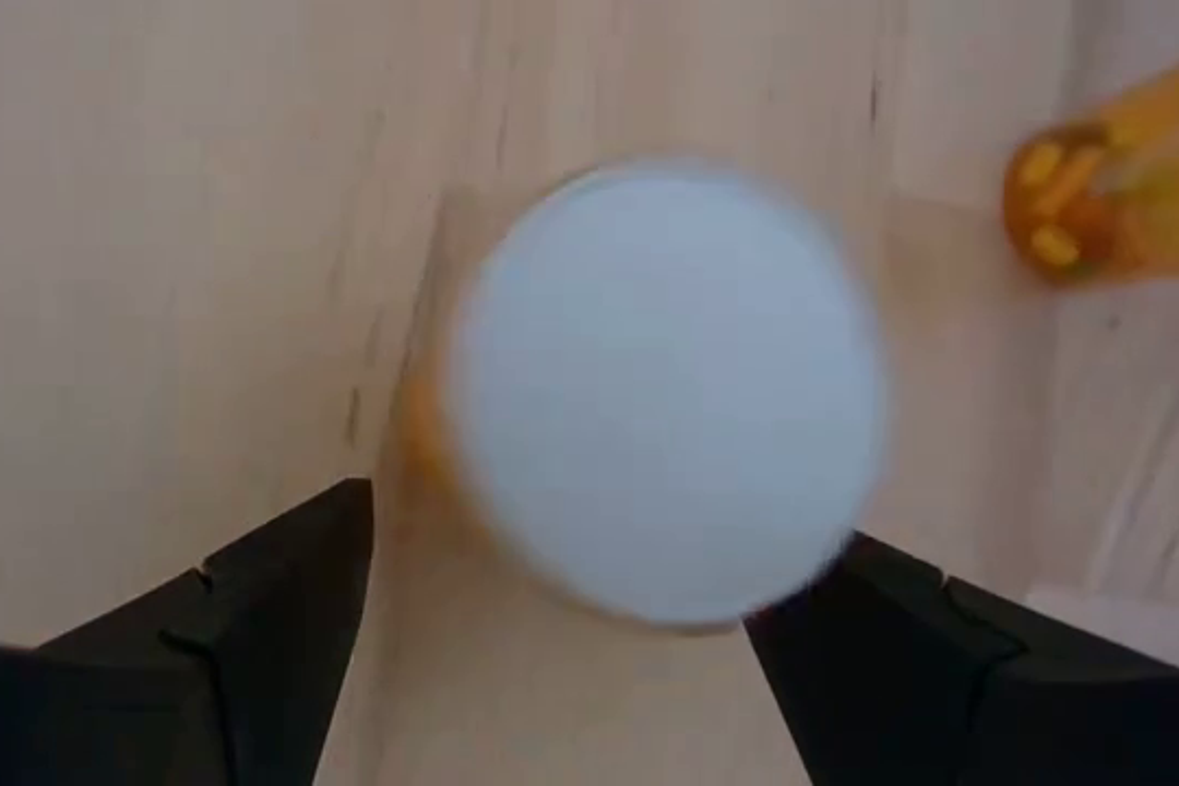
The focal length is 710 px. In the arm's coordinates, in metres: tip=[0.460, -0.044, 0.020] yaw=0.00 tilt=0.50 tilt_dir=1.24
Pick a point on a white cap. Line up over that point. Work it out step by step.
White cap: pixel (664, 380)
Where the gripper would land: (563, 523)
Offset right in the picture ≈ -0.002 m
Offset up in the picture ≈ 0.015 m
Picture right, in the arm's axes = (cos(yaw), sin(yaw)) = (cos(0.00), sin(0.00)) = (1.000, 0.000)
Picture up, in the arm's axes = (-sin(yaw), cos(yaw)) = (0.000, 1.000)
Move = offset right * picture right + offset up * picture up = -0.002 * (1.000, 0.000) + 0.015 * (0.000, 1.000) = (-0.002, 0.015) m
New position = tip + move = (0.460, -0.044) + (-0.002, 0.015) = (0.458, -0.029) m
Distance to move = sqrt((-0.002)^2 + 0.015^2) = 0.015 m
Lined up already (within 0.02 m)? 0.015 < 0.02, so yes
